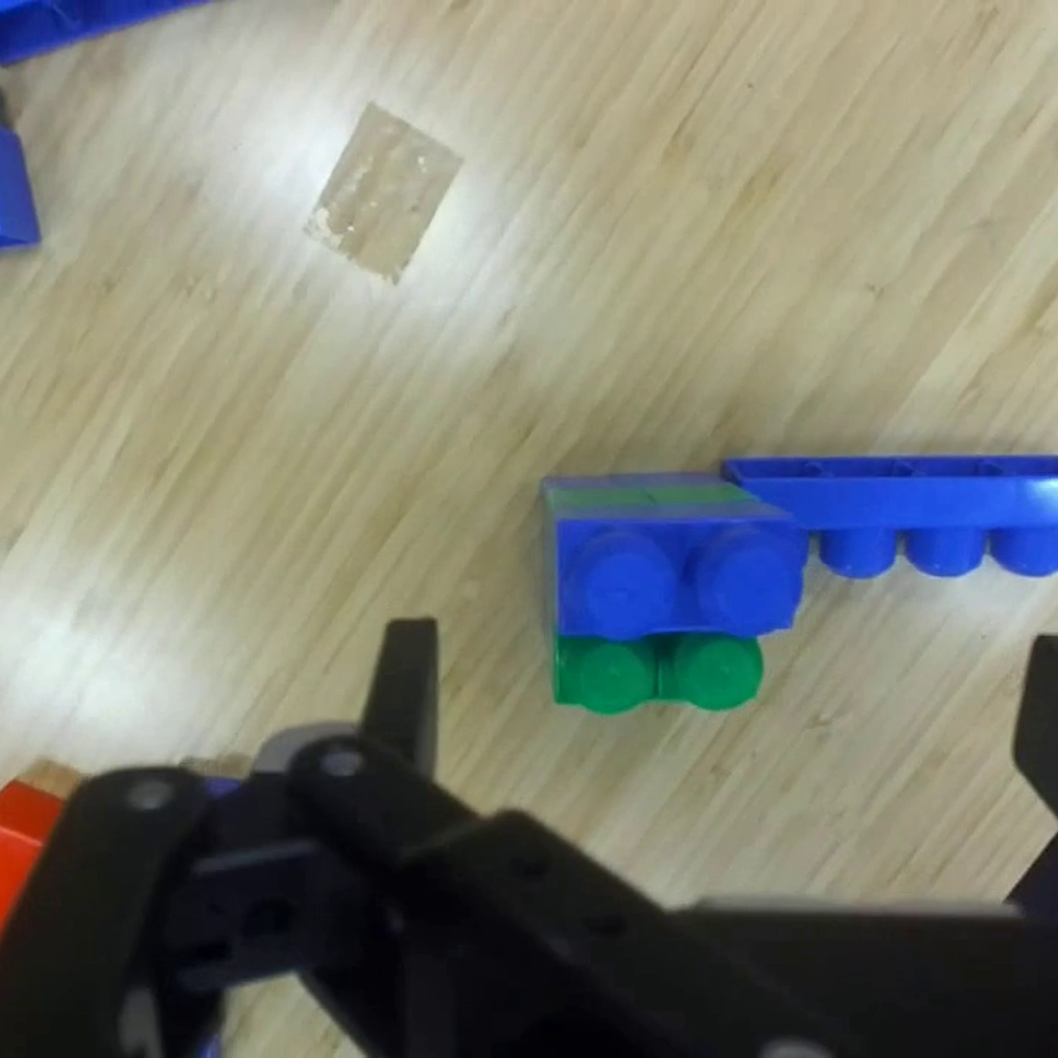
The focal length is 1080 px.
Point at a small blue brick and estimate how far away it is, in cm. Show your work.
Pixel: (657, 567)
Edges: (546, 555), (801, 578)
Size in pixels = √((801 − 546)² + (578 − 555)²) = 256 px
Real size ≈ 6.5 cm
Depth = focal length × real size ÷ size in pixels = 1080 × 6.5 ÷ 256 = 27.4 cm
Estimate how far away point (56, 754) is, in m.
0.41
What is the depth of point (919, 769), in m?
0.42
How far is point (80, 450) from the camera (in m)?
0.39
